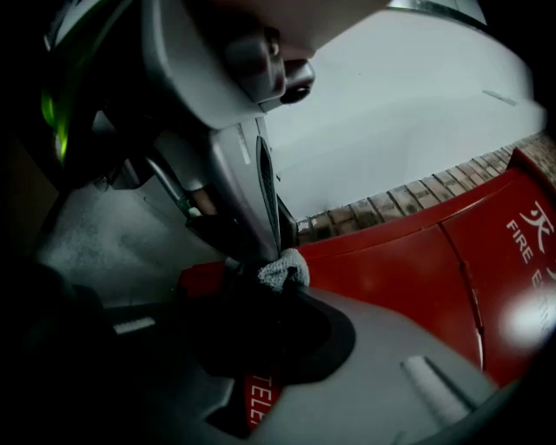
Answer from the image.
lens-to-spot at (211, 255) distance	266mm
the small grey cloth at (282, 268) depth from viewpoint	79mm
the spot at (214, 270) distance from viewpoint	159mm
